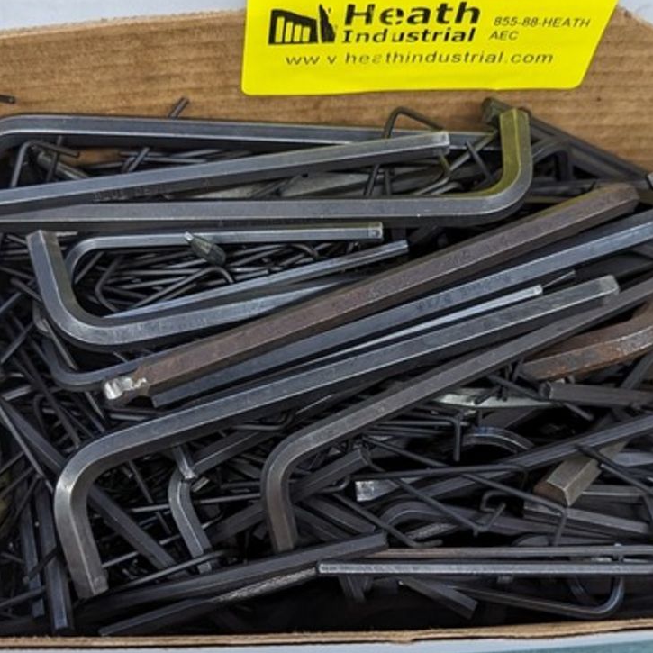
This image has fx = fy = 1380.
Q1. I want to know how far the allen wrench at x=233, y=412 is from the camera. Use cm.
A1. Looking through the camera, the allen wrench at x=233, y=412 is about 37.7 cm away.

Q2. Longest visible extent of the allen wrench at x=233, y=412, in cm?
A2. The physical length of the allen wrench at x=233, y=412 comes to roughly 16.5 cm.

Q3. How far is the long hex key at x=249, y=211 from where the picture was taken, in cm?
A3. The scene depth at the long hex key at x=249, y=211 is 40.4 cm.

